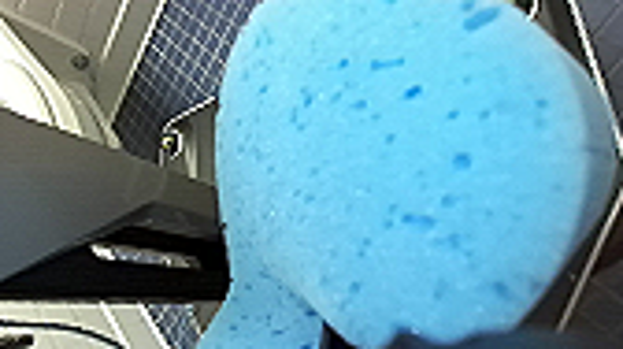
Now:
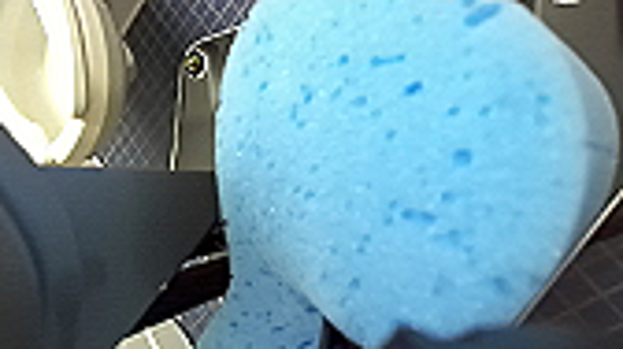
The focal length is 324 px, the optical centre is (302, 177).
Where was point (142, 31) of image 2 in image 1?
[130, 112]
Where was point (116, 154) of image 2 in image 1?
hidden
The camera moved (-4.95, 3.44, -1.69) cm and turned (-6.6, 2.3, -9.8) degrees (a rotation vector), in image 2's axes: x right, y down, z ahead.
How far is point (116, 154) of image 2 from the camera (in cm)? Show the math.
In image 1: hidden, so can't triangulate
Depth by eye ~ 106.4 cm
